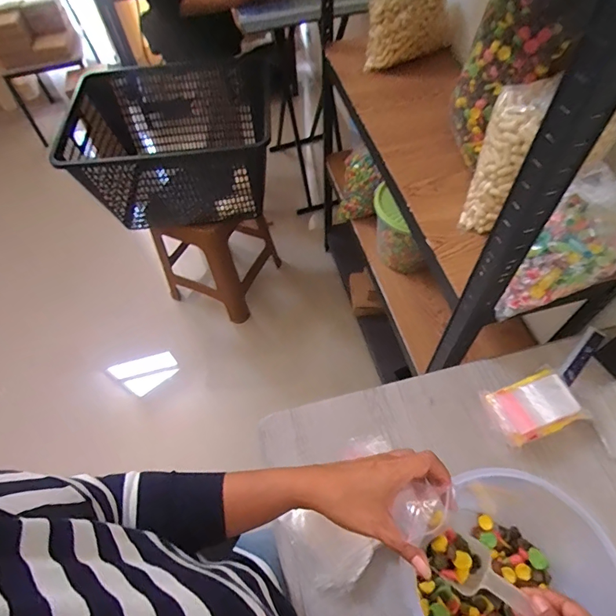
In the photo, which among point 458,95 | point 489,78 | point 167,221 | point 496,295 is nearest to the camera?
point 496,295

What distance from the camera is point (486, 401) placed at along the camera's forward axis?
0.655 meters

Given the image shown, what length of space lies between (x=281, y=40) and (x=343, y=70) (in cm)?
80.8

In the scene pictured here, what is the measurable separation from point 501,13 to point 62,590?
2.721ft

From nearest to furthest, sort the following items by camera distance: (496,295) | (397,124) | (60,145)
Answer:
(496,295), (397,124), (60,145)

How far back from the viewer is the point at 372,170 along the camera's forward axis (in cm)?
114.1

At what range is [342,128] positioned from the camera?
4.905 ft

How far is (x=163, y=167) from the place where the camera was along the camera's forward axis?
119.9 cm

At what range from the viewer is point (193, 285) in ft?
5.387

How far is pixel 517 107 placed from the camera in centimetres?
61.7

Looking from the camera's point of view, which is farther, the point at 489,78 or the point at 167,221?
the point at 167,221

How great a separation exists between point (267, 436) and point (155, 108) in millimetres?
1159

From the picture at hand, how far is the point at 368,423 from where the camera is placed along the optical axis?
0.681 meters

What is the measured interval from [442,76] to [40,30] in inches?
80.92

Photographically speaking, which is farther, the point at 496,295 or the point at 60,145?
the point at 60,145

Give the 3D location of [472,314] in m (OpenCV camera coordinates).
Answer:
(0.263, 0.010, 0.669)

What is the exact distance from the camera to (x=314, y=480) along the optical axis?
1.293ft

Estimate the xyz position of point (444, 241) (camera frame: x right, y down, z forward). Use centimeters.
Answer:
(24.8, -12.0, 76.3)

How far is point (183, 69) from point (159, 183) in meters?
0.362

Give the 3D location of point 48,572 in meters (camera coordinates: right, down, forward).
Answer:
(-0.131, 0.134, 0.207)

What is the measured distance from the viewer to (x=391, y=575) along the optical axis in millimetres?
567

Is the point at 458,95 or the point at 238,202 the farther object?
the point at 238,202

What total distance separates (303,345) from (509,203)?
1.602 m
